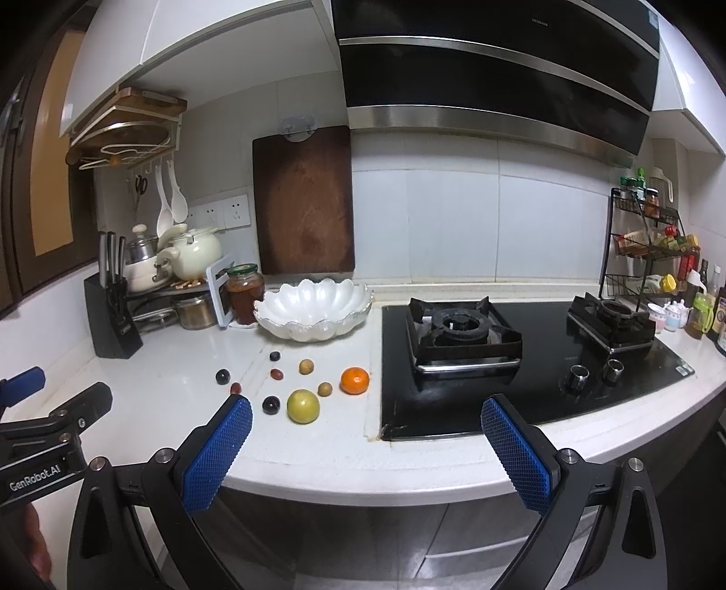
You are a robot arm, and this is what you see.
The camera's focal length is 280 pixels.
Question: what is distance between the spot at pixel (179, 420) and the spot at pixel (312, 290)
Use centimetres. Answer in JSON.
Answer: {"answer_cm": 49.3}

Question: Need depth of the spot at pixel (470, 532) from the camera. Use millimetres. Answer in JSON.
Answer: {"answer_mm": 356}

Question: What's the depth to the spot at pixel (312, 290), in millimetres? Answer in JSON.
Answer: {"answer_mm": 761}

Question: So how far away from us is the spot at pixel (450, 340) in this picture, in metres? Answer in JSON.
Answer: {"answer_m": 0.495}

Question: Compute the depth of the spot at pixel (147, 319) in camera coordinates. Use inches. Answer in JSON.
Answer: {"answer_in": 24.9}

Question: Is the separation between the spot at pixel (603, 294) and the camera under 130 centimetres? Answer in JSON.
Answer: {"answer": true}

